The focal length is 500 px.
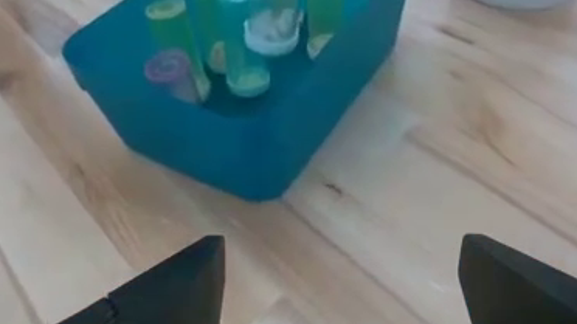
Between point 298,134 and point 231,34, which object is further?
point 231,34

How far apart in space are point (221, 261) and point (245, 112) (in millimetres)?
220

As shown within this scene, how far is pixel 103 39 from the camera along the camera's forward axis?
0.880ft

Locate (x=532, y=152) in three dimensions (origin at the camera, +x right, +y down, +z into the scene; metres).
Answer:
(0.132, -0.005, 0.268)

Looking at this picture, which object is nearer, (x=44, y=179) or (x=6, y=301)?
(x=6, y=301)

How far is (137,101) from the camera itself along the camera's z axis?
0.246 metres

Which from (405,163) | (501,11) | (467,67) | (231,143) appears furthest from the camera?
(501,11)

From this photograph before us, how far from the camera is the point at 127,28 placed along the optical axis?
0.279 metres

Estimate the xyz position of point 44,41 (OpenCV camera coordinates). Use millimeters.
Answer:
(-194, -96, 401)

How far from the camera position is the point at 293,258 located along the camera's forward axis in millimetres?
240

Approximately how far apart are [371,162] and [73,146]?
0.600 ft

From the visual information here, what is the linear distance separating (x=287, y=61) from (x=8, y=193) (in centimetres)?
19.1

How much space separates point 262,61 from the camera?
1.036ft

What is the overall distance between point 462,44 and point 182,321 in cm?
31.2

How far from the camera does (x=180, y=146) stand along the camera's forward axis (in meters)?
0.259

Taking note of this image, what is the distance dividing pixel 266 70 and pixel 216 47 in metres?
0.036

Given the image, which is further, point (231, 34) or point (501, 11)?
point (501, 11)

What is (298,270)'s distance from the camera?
236 millimetres

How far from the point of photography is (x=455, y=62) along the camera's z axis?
327mm

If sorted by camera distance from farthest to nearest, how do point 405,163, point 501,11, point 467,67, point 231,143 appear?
point 501,11, point 467,67, point 405,163, point 231,143

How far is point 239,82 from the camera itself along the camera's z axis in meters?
0.314

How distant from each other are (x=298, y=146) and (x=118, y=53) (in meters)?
0.113

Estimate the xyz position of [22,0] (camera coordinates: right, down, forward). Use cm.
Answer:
(-23.9, -14.5, 45.2)
